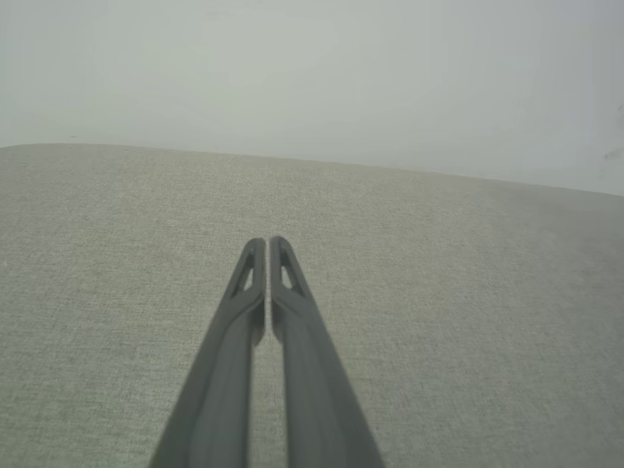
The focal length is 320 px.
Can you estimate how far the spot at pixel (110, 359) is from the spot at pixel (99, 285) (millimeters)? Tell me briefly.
That's roughly 61 millimeters.

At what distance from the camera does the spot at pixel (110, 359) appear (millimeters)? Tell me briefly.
Roughly 177 millimeters from the viewpoint.

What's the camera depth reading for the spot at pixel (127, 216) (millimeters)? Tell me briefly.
I'd estimate 278 millimeters.

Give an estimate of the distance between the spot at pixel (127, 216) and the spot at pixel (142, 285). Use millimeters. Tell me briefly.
That's roughly 93 millimeters.

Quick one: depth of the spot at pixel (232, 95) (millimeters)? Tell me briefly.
It's 565 millimeters away.

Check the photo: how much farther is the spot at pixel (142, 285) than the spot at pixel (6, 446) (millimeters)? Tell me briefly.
Roughly 85 millimeters.

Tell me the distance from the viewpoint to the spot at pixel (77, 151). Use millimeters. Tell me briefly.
About 398 millimeters from the camera.

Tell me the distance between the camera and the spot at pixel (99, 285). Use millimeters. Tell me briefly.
I'd say 214 millimeters.

